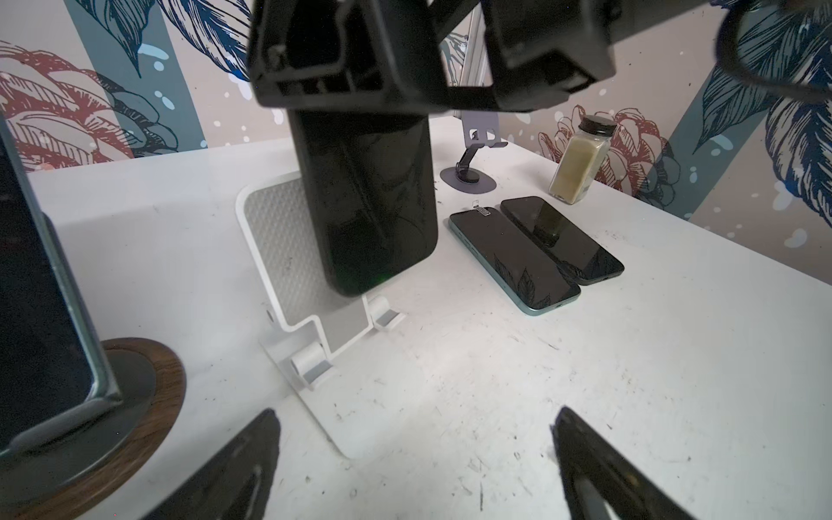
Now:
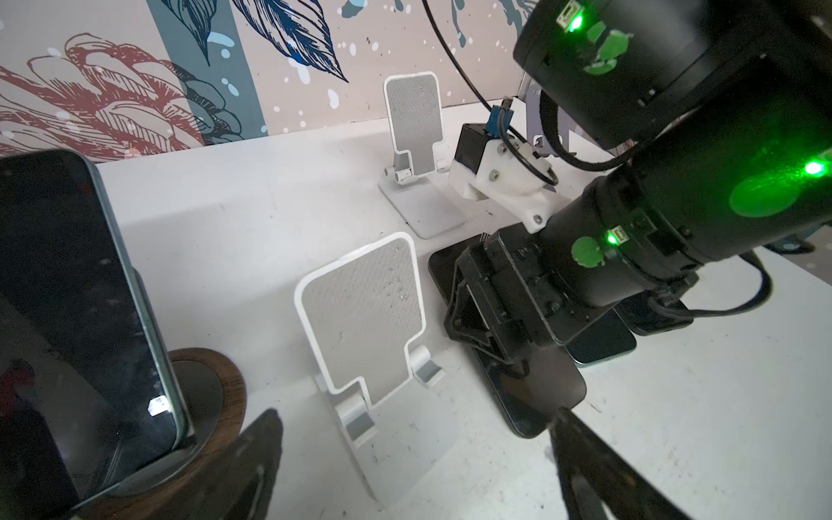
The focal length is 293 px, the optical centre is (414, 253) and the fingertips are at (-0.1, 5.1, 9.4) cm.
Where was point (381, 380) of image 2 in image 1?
[339, 329]
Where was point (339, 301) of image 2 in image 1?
[285, 223]
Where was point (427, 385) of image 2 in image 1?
[387, 328]
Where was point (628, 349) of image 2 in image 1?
[574, 295]
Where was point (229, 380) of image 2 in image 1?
[164, 363]
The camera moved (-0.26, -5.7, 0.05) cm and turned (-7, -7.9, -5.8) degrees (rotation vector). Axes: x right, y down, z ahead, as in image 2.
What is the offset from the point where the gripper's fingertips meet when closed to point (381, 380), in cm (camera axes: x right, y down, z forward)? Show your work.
Same point in image 1: (339, 329)
Lens distortion: small
Corrected for the turn = (339, 329) rotated by (7, 7.9, 5.8) degrees = (377, 285)
Shift in y = 285 − 380 = -95 px
Pixels from centre = 285 − 253 = 32 px
Depth = (focal length × move down − pixels from centre × move ahead) ÷ shift = (293 × (-5.7) − 32 × 0.05) ÷ (-95) = (-1670.1 − 1.6) ÷ (-95) = -1671.7 ÷ (-95) = 17.6 cm
Right of the camera ≈ -2.0 cm
Down from the camera ≈ 7.1 cm
From the fingertips = (right, down, depth) − fingertips = (-2.0, 7.1, 17.6) − (-0.1, 5.1, 9.4) = (-1.9, 2.0, 8.2) cm
If I closed now, would that point be between the fingertips? no
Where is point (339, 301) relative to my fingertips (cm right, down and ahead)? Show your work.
Same point in image 1: (285, 223)
Lens distortion: small
Corrected for the turn = (285, 223) rotated by (7, 7.9, 5.8) degrees = (334, 178)
Shift in y = 178 − 301 = -123 px
Pixels from centre = 178 − 253 = -75 px
Depth = (focal length × move down − pixels from centre × move ahead) ÷ shift = (293 × (-5.7) − (-75) × 0.05) ÷ (-123) = (-1670.1 − (-3.75)) ÷ (-123) = -1666.35 ÷ (-123) = 13.5 cm
Right of the camera = (x − centre x) × depth ÷ focal length = (339 − 414) × 13.5 ÷ 293 = -3.5 cm
Down from the camera = (y − centre y) × depth ÷ focal length = (301 − 253) × 13.5 ÷ 293 = 2.2 cm
From the fingertips = (right, down, depth) − fingertips = (-3.5, 2.2, 13.5) − (-0.1, 5.1, 9.4) = (-3.4, -2.9, 4.1) cm
If I closed now, would that point be between the fingertips? no
